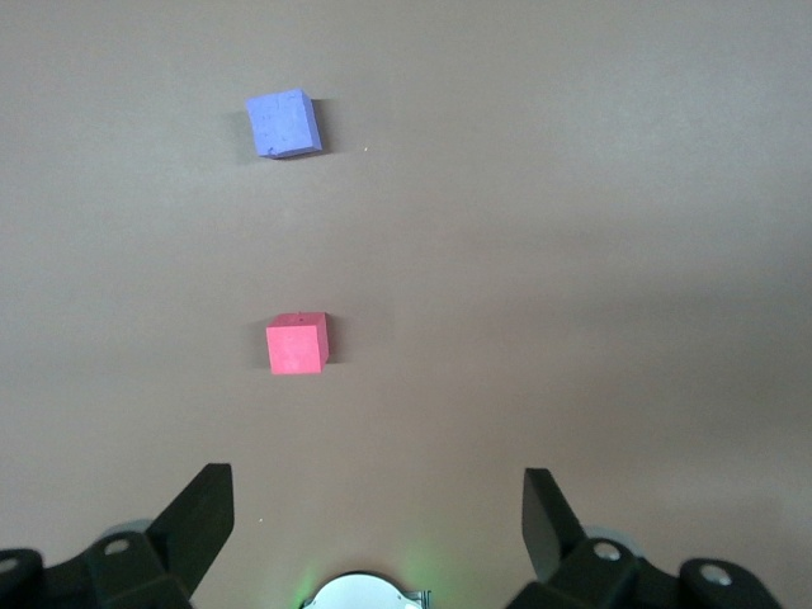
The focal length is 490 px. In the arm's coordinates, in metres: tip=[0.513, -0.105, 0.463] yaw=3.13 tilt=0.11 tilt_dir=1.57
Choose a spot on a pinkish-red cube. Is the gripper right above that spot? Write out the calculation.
Pinkish-red cube: at (297, 335)
Where the gripper would land: (401, 285)
Offset right in the image ≈ -0.122 m
Offset up in the image ≈ -0.047 m
Image right, in the arm's axes = (cos(yaw), sin(yaw)) = (cos(3.13), sin(3.13)) = (-1.000, 0.012)
Image up, in the arm's axes = (-sin(yaw), cos(yaw)) = (-0.012, -1.000)
Move = offset right · image right + offset up · image up = -0.122 · (-1.000, 0.012) + (-0.047) · (-0.012, -1.000) = (0.123, 0.046) m
Target = tip + move = (0.513, -0.105) + (0.123, 0.046) = (0.636, -0.059) m
Length of the move = √(0.123² + 0.046²) = 0.131 m
Lined up (within 0.02 m)? 0.131 ≥ 0.02, so no
